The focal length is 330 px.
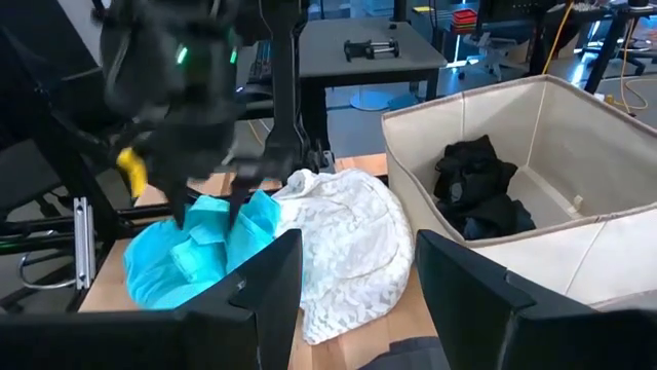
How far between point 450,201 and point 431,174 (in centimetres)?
10.2

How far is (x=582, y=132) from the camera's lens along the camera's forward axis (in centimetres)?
49.5

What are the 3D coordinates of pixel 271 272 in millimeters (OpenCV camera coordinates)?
(-14, 19, 73)

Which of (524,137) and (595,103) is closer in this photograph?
(595,103)

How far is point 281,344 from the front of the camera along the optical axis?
0.08 m

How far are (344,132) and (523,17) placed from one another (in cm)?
137.4

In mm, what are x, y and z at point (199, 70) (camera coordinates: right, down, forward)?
(-112, -96, 275)

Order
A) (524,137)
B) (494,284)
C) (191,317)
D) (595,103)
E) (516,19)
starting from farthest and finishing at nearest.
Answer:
(516,19) → (524,137) → (595,103) → (494,284) → (191,317)

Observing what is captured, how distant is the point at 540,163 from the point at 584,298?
26.0 cm

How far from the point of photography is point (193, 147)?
28.2cm

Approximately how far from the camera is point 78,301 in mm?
536

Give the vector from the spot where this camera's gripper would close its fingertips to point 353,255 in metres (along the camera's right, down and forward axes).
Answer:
(0.016, 0.079, 0.368)

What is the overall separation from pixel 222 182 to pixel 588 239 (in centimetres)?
67.3

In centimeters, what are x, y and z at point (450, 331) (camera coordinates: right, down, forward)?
(2.9, 3.6, 8.4)

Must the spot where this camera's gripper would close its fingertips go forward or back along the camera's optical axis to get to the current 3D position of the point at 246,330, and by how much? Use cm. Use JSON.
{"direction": "back", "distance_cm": 5.5}

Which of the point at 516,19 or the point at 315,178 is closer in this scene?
the point at 315,178

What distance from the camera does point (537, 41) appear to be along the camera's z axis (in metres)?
2.23

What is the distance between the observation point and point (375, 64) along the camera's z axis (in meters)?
0.92

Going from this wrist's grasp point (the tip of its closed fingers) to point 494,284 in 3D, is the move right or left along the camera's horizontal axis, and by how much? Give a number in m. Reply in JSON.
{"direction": "right", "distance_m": 0.023}

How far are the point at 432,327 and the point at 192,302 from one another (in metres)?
0.47

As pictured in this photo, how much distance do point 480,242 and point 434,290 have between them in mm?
255

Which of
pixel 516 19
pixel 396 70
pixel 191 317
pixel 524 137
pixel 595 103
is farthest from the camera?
pixel 516 19

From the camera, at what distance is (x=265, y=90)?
0.94m

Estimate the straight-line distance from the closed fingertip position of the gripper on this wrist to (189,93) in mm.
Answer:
228

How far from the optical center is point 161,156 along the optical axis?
286mm

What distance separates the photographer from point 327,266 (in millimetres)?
473
